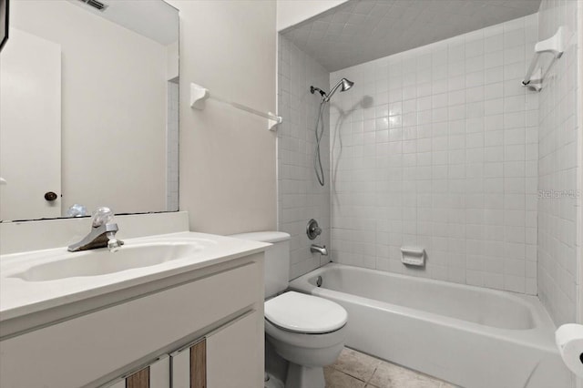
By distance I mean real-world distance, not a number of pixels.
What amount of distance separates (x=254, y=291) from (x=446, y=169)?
1.75m

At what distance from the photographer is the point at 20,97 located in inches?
33.8

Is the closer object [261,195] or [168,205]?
[168,205]

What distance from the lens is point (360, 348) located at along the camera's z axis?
1.65 meters

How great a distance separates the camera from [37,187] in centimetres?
90

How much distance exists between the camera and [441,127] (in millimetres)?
2027

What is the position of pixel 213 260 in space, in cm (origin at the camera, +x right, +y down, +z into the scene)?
(-21, 18, 75)

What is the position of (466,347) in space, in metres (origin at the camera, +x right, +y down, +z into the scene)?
(0.85, 0.75, 1.34)

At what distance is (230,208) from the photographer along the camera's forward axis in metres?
1.59

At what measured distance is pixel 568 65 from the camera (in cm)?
114

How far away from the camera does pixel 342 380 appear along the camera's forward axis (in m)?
1.45

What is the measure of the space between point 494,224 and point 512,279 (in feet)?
1.19

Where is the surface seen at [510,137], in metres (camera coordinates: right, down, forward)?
(1.43, -0.37, 1.80)

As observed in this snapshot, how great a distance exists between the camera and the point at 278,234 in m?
1.61

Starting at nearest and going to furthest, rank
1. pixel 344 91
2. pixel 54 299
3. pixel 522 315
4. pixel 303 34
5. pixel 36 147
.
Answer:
pixel 54 299, pixel 36 147, pixel 522 315, pixel 303 34, pixel 344 91

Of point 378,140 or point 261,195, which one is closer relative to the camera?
point 261,195

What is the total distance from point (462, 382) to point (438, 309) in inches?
25.0

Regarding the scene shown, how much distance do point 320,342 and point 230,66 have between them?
150 cm

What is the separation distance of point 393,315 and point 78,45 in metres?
1.86

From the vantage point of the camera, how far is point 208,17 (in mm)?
1463

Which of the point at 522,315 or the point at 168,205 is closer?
the point at 168,205

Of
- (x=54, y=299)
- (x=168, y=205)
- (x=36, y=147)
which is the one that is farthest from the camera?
(x=168, y=205)

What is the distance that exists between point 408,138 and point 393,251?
904mm
